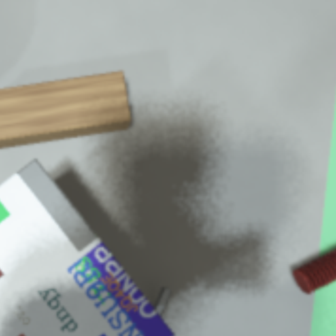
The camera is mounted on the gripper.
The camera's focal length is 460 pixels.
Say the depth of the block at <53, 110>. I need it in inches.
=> 9.4 in
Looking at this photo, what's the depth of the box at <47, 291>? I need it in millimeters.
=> 170 mm
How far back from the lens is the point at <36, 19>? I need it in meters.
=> 0.269 m
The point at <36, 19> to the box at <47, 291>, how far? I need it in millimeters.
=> 169 mm
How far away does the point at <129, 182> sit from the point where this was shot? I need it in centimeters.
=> 26.6 cm
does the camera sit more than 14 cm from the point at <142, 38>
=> yep
